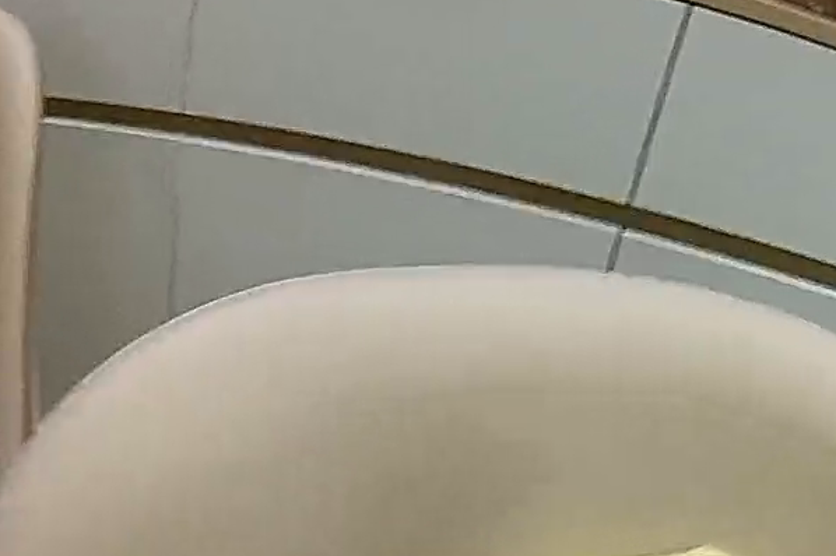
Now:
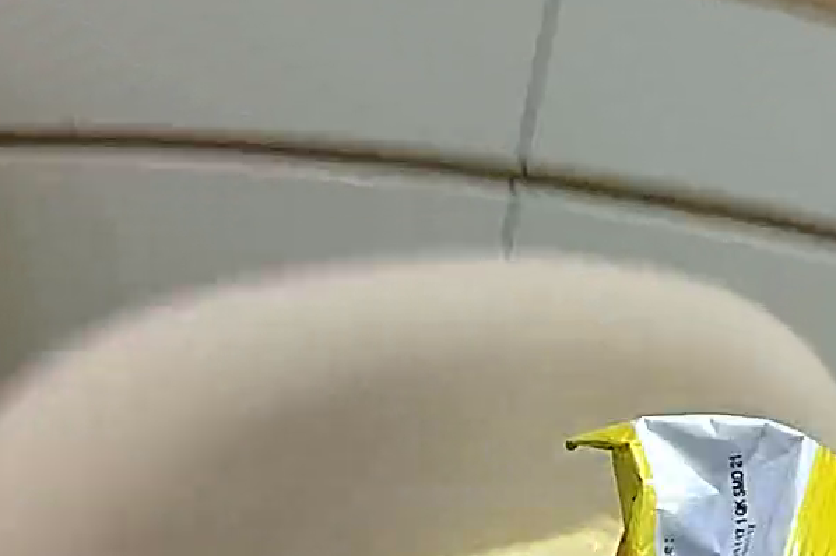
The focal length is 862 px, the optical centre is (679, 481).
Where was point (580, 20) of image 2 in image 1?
[701, 63]
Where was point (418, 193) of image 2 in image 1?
[524, 220]
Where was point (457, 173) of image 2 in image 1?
[565, 205]
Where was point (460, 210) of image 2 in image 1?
[564, 241]
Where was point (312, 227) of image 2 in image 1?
[414, 240]
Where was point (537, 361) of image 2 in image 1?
[660, 381]
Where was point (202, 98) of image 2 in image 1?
[319, 99]
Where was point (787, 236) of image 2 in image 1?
out of view
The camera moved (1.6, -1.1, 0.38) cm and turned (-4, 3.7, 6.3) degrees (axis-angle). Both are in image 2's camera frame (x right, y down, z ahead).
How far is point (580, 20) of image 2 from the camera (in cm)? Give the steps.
In image 1: (701, 63)
Lens distortion: too large to triangulate
Depth ~ 58.2 cm
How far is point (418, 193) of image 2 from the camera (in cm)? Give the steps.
In image 1: (524, 220)
Lens distortion: too large to triangulate
Depth ~ 65.1 cm
